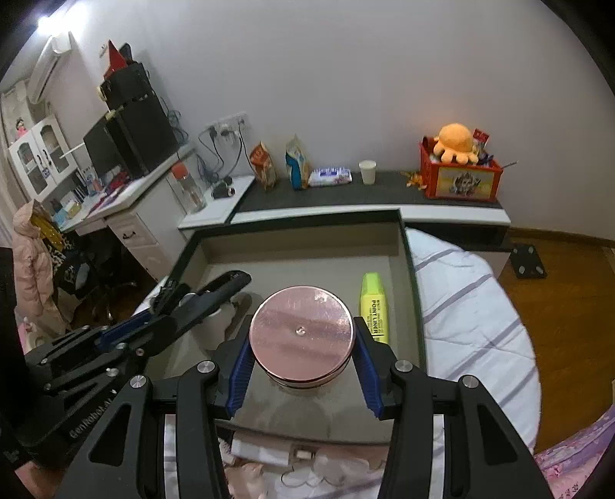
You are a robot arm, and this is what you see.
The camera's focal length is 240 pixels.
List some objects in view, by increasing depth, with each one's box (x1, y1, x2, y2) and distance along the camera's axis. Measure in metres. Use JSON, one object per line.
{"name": "yellow highlighter", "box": [360, 272, 389, 344], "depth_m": 0.221}
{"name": "gray rectangular tray", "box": [147, 211, 425, 444], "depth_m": 0.299}
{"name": "orange octopus plush toy", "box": [434, 123, 478, 165], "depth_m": 0.652}
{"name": "red box", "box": [419, 137, 503, 202], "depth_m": 0.731}
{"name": "black speaker", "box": [84, 94, 178, 179], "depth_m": 0.774}
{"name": "white paper cup", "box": [359, 160, 377, 185], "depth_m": 0.909}
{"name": "brown snack bag", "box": [249, 142, 277, 190], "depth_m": 1.007}
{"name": "clear bottle", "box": [171, 162, 206, 213], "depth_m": 1.023}

